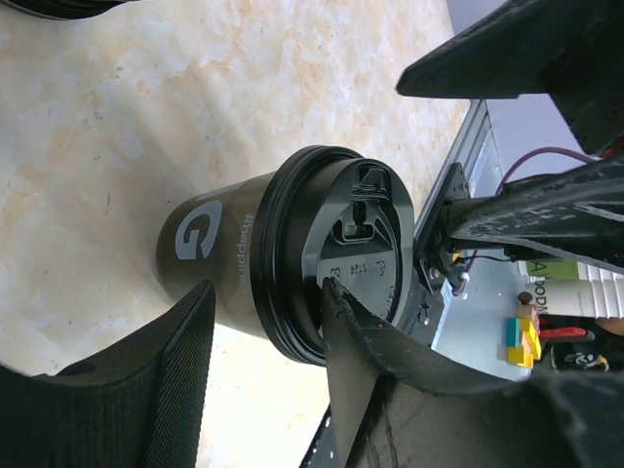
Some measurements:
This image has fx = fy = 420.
Prompt: How far forward along the gripper's pointing direction does the black lid @ [336, 219] sit relative to the gripper's fingertips (inches)?
Response: approximately 0.7 inches

Prompt: How far is the cup @ [310, 223] from the end of the gripper fingers (inches)?
Response: approximately 1.1 inches

Prompt: In image terms, is the black lid @ [336, 219] left of the end effector? Answer yes or no.
Response: no

